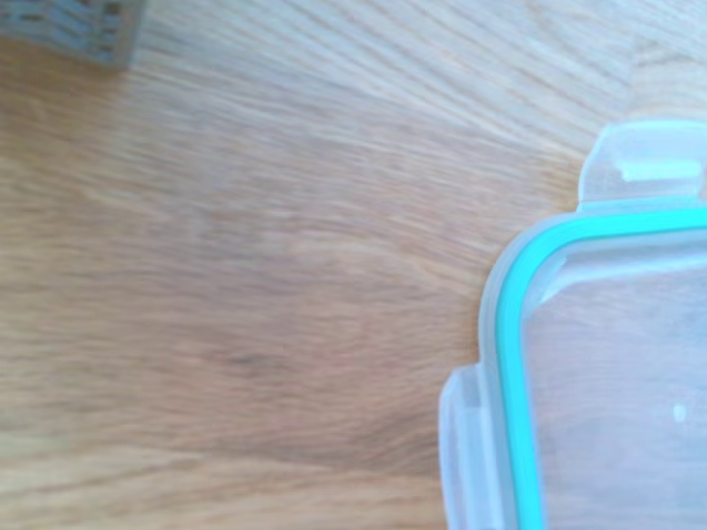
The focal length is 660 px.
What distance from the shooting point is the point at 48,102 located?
0.160 m

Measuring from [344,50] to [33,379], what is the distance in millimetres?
117

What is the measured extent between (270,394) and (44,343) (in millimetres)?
54

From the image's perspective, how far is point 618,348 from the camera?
21.1 centimetres

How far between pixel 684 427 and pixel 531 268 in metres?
0.078

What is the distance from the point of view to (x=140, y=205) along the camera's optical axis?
0.540ft

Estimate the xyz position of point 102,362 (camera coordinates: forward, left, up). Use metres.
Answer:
(0.157, 0.059, -0.023)

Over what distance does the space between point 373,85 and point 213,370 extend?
91 mm

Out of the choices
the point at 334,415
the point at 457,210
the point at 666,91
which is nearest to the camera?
the point at 334,415

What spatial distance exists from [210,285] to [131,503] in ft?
0.177

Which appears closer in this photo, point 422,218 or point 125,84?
point 125,84

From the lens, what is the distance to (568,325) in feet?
0.673

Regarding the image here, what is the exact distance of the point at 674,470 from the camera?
0.213m

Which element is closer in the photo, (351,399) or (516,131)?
(351,399)

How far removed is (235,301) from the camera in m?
0.170

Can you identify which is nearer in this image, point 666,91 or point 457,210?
point 457,210

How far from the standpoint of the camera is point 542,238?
0.200 meters

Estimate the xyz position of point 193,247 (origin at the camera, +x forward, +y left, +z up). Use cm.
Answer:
(16.8, 4.0, 0.4)

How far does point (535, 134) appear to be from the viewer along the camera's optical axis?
0.209 metres

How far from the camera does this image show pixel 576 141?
8.46 inches

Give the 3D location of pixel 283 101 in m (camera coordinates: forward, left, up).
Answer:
(0.181, 0.019, 0.044)

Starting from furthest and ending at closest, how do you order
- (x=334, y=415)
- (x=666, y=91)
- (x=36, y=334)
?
(x=666, y=91), (x=334, y=415), (x=36, y=334)
